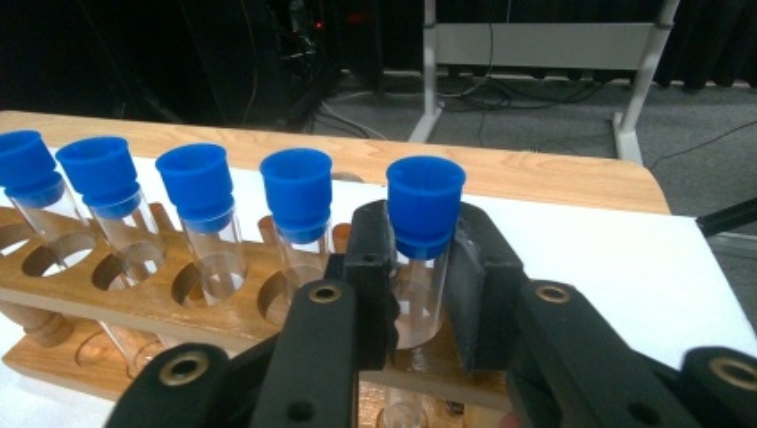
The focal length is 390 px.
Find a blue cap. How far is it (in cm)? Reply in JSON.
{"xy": [427, 179], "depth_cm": 7.6}
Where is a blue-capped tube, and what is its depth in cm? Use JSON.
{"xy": [193, 166], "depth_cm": 9.9}
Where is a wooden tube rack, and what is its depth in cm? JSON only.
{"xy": [227, 325], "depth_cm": 10.5}
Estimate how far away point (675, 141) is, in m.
1.422
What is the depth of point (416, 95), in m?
1.922
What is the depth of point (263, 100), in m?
1.524
